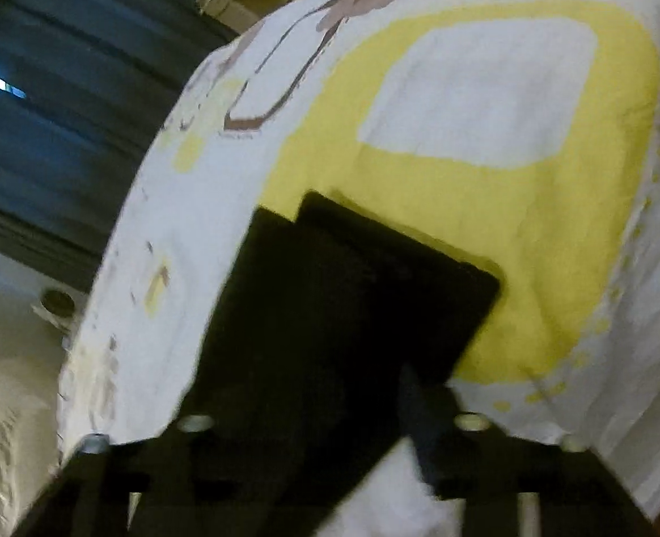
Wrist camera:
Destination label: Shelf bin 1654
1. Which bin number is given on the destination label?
Bin 1654
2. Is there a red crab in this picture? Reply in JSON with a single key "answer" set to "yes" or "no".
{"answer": "no"}
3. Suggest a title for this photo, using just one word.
Bedding
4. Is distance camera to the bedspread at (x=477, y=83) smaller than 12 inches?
Yes.
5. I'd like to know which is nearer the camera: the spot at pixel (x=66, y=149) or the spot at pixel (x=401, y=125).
spot at pixel (x=401, y=125)
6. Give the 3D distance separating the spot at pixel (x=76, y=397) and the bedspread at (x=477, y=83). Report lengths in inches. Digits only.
50.5
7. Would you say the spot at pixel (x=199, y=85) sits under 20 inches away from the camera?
No.
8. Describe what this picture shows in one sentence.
Dark gripper jaws reach over white fabric printed with yellow and brown shapes, with dark folded cloth hanging in the background.
